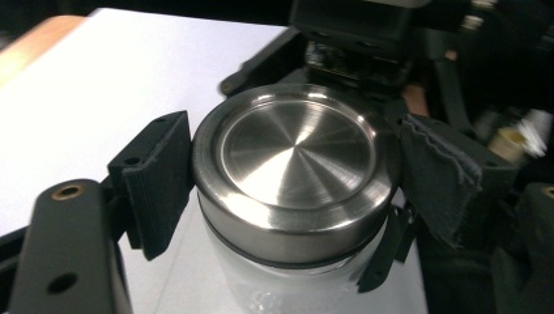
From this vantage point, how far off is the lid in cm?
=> 10.7
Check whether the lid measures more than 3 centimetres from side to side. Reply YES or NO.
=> YES.
